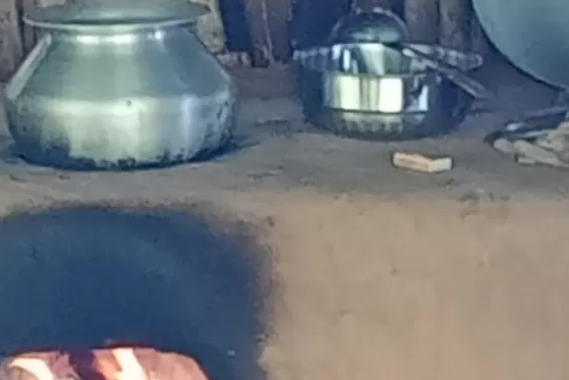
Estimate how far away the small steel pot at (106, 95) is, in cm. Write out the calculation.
Opposite edges: (5, 89), (234, 88)
Actual size ~ 37.2 cm
Apparent size = sqrt((234 - 5)**2 + (89 - 88)**2) = 229 px
Focal length ~ 1900 px
Distance = focal length * actual size / apparent size = 1900 * 37.2 / 229 = 308.6 cm
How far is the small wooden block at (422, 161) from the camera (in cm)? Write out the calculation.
Opposite edges: (391, 159), (453, 167)
Actual size ~ 10.1 cm
Apparent size = sqrt((453 - 391)**2 + (167 - 159)**2) = 63 px
Distance = focal length * actual size / apparent size = 1900 * 10.1 / 63 = 304.6 cm
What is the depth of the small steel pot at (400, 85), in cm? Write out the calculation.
Opposite edges: (296, 79), (483, 89)
Actual size ~ 32.7 cm
Apparent size = sqrt((483 - 296)**2 + (89 - 79)**2) = 187 px
Distance = focal length * actual size / apparent size = 1900 * 32.7 / 187 = 332.2 cm
